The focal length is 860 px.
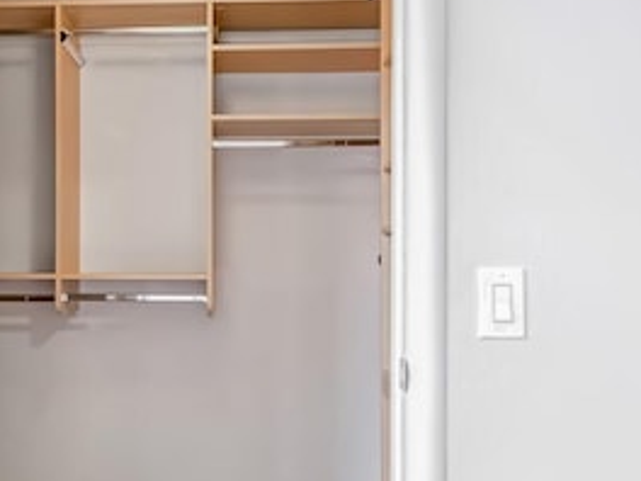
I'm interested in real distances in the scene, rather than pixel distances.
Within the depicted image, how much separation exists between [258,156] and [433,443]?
2178 millimetres

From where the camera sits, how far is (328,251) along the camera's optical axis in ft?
11.6

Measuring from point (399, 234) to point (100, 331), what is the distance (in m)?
2.26

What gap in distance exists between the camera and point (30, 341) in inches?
136

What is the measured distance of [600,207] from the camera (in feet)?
4.98

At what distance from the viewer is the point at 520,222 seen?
1.50 metres

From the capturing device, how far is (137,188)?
3.48 meters

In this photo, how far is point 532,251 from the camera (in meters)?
1.51

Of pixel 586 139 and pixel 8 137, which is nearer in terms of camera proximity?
pixel 586 139

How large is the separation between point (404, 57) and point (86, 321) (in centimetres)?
238

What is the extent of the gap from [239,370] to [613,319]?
2199 millimetres

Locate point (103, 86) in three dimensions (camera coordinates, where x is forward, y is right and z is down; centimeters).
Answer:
(344, -89, -63)

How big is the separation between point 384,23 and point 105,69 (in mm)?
1363

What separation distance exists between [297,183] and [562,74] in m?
2.08

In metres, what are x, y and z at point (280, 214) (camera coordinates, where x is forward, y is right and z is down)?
(3.52, -0.17, -0.10)

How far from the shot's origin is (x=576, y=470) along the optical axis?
151 cm

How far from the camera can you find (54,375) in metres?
3.47

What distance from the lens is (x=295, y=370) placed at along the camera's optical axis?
3.54 m

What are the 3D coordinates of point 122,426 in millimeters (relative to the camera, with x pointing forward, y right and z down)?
(3487, -822, 772)

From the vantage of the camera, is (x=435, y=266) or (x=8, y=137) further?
(x=8, y=137)

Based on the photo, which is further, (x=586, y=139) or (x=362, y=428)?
(x=362, y=428)
